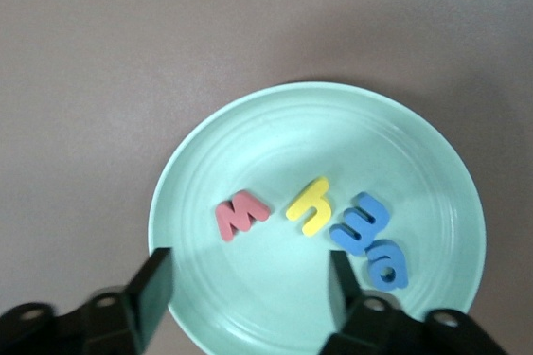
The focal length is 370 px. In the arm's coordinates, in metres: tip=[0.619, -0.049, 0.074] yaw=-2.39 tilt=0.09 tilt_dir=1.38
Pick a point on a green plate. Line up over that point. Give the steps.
Green plate: at (250, 296)
Spot straight below the gripper: (266, 217)
Error right in the image ≈ -0.012 m
Error up in the image ≈ -0.058 m
Image right, in the arm's axes = (cos(yaw), sin(yaw)) = (cos(-2.39), sin(-2.39)) = (-0.731, -0.683)
Image up, in the arm's axes = (-sin(yaw), cos(yaw)) = (0.683, -0.731)
Move = error right × image right + error up × image up = -0.012 × (-0.731, -0.683) + (-0.058) × (0.683, -0.731) = (-0.031, 0.051) m
Goal = tip + move = (0.619, -0.049) + (-0.031, 0.051) = (0.588, 0.002) m
Distance to move = √((-0.031)² + 0.051²) = 0.060 m
Lined up to begin with (within 0.02 m)? 0.060 ≥ 0.02, so no
